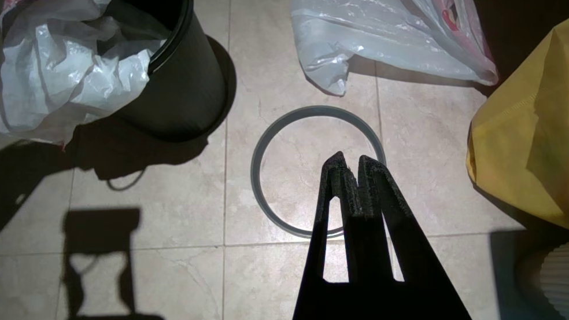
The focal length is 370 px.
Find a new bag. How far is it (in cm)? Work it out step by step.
Pixel: (361, 24)
Opposite edges: (294, 35), (479, 22)
Size in pixels = √((479 - 294)² + (35 - 22)²) = 185 px
Real size ≈ 34.4 cm
Distance from the camera = focal length × real size / size in pixels = 370 × 34.4 / 185 = 68.8 cm
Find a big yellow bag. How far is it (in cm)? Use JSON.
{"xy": [563, 134], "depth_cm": 48.5}
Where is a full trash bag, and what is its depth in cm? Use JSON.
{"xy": [66, 70], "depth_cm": 42.0}
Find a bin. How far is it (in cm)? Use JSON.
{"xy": [187, 87], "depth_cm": 56.7}
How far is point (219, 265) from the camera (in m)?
0.658
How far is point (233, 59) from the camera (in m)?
0.743
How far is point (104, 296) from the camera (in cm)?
65.3
